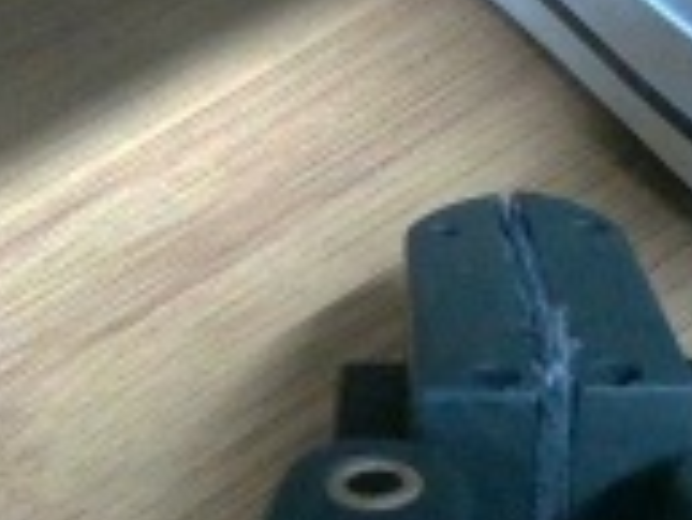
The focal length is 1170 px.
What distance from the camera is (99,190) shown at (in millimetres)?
129

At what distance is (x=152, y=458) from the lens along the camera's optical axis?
0.112 meters

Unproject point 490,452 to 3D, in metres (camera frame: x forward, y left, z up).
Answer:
(0.076, -0.010, -0.013)

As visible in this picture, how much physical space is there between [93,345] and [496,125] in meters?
0.048

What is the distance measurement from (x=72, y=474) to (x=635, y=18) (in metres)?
0.069

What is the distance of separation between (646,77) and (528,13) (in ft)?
0.059

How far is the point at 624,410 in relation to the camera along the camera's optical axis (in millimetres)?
75

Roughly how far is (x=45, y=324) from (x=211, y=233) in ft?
0.064

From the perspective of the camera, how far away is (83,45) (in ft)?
0.461

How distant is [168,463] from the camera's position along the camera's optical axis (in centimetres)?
11.1

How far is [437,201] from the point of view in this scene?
0.403ft

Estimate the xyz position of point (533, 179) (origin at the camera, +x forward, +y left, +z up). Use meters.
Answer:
(0.123, -0.020, 0.008)

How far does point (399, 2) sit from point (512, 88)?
0.062 ft

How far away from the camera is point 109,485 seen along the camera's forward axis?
0.111 m

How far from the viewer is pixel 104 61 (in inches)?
5.47

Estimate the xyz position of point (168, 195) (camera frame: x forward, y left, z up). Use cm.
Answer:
(12.7, 1.9, 0.7)

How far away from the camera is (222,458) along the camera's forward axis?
11.1 centimetres

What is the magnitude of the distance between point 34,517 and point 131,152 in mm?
42
